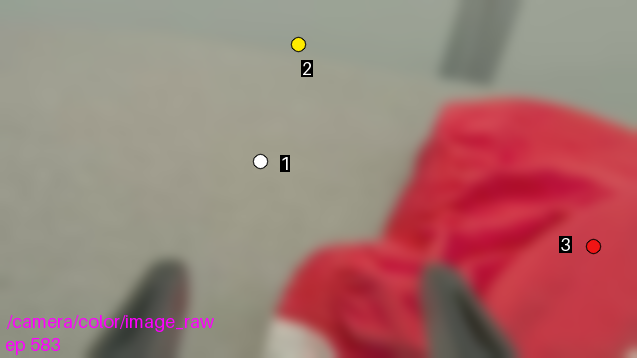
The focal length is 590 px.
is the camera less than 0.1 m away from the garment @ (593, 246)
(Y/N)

N.

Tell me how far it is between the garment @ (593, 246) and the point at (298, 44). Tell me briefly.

The distance separating the garment @ (593, 246) and the point at (298, 44) is roughly 0.633 m.

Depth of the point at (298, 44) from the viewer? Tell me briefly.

The z-distance from the camera to the point at (298, 44) is 0.814 m.

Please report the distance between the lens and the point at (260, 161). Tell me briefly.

From where the picture was taken, the point at (260, 161) is about 0.319 m away.

